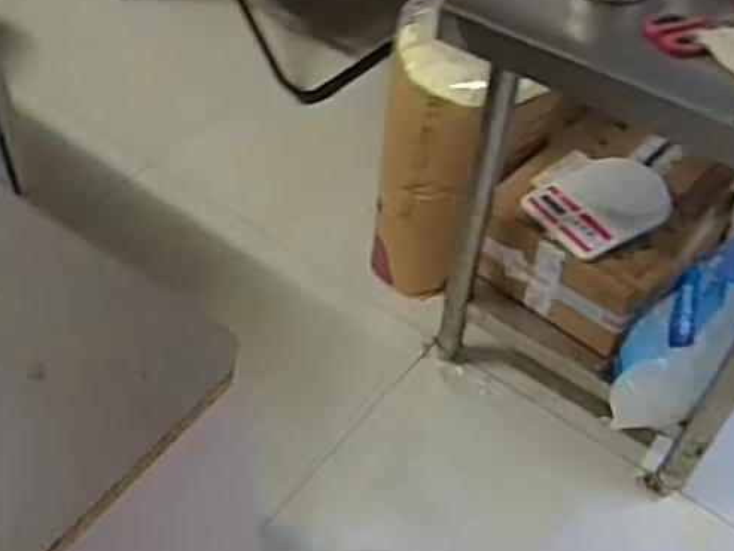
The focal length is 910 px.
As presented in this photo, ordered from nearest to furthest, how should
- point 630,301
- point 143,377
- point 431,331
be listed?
1. point 143,377
2. point 630,301
3. point 431,331

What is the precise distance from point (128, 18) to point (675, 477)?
5.962 feet

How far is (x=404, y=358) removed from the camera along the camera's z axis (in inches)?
68.85

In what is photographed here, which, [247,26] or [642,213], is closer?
[642,213]

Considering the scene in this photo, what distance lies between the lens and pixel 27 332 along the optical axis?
29.98 inches

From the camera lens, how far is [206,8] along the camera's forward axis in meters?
2.296

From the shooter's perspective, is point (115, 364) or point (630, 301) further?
point (630, 301)

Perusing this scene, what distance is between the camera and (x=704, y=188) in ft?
5.192

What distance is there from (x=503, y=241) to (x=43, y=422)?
3.275ft

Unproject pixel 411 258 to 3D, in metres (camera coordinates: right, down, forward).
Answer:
(0.085, -0.035, 1.793)

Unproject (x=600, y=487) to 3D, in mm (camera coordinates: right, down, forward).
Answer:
(411, 374, 1651)

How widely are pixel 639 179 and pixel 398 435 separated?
62.3cm

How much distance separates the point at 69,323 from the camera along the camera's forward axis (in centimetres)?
76.6

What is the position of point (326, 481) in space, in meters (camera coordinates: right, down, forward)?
(-0.072, 0.355, 1.583)

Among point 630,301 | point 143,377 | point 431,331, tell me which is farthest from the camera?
point 431,331

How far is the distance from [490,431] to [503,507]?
140mm

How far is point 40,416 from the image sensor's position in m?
0.714

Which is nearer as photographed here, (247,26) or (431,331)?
(431,331)

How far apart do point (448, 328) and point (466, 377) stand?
104 mm

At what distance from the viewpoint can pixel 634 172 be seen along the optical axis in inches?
60.32

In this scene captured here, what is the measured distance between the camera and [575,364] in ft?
5.190

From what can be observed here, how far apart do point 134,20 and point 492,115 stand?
148.1 cm

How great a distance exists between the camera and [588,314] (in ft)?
4.915
